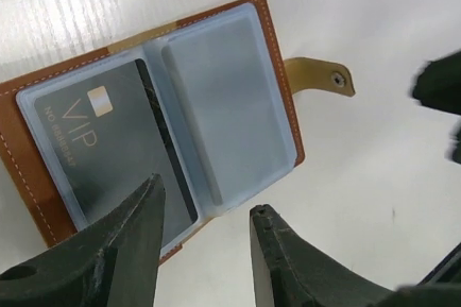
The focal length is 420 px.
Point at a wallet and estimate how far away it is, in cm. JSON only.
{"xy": [186, 102], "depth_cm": 19.7}
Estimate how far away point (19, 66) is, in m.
0.165
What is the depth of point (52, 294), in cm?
6.8
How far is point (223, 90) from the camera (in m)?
0.210
